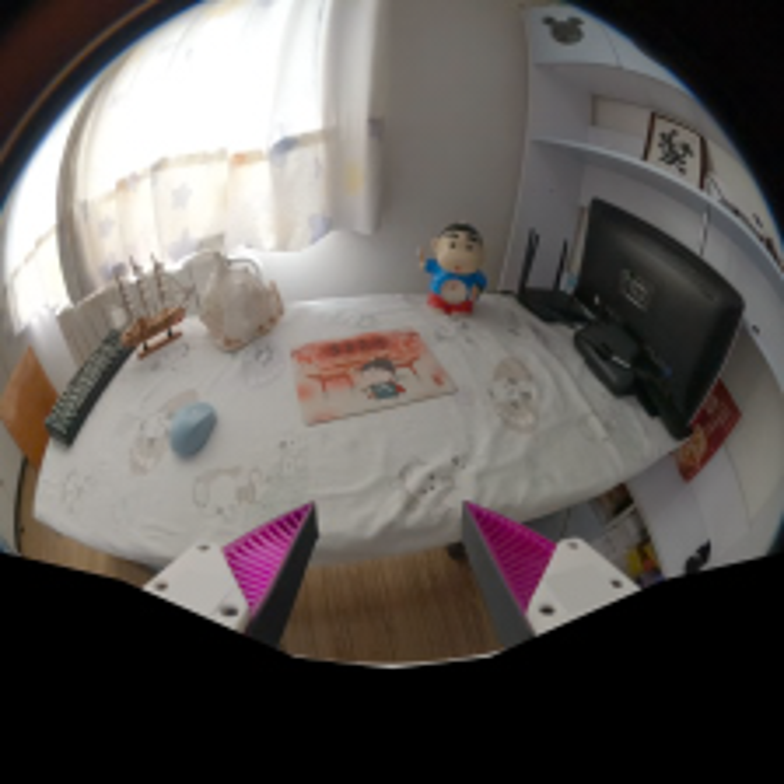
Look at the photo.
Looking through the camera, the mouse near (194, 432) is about 377mm away.
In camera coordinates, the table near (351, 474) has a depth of 395mm.
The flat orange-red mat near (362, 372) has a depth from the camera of 538mm.
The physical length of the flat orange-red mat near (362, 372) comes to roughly 261mm.
